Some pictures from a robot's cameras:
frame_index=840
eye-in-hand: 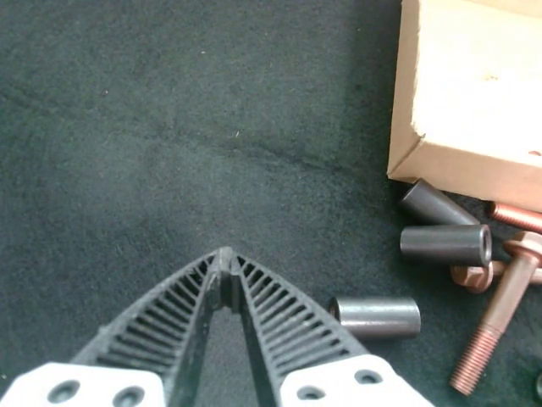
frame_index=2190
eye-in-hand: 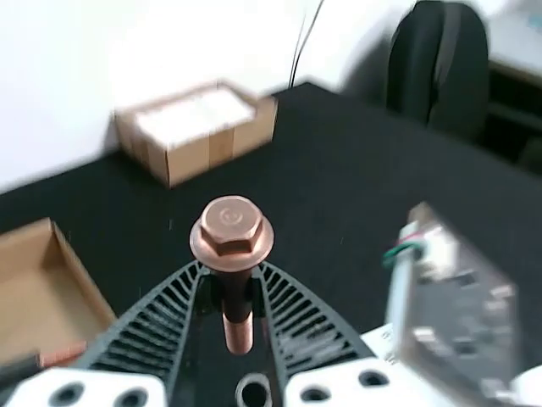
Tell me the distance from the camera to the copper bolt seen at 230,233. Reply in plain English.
It's about 9.9 centimetres away.
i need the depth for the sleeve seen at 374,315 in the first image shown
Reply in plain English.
The sleeve seen at 374,315 in the first image shown sits about 17.5 centimetres away.
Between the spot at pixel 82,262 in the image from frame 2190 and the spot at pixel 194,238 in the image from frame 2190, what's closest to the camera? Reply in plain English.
The spot at pixel 194,238 in the image from frame 2190 is closest.
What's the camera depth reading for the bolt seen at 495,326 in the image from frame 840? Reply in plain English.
That's 17.3 centimetres.
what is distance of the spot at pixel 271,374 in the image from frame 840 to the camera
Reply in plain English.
Close to 8.2 centimetres.
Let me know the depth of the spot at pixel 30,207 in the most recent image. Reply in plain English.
Estimated at 51.7 centimetres.
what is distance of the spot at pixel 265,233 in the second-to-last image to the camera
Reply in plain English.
The camera is 20.3 centimetres from the spot at pixel 265,233 in the second-to-last image.
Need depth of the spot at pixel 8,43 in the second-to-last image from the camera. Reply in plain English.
About 25.5 centimetres from the camera.
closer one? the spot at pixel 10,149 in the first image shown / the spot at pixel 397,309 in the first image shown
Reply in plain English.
the spot at pixel 397,309 in the first image shown
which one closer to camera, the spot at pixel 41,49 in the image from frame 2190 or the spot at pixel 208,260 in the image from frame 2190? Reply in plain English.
Going with the spot at pixel 208,260 in the image from frame 2190.
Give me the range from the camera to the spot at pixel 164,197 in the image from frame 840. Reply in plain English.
I'd estimate 20.9 centimetres.
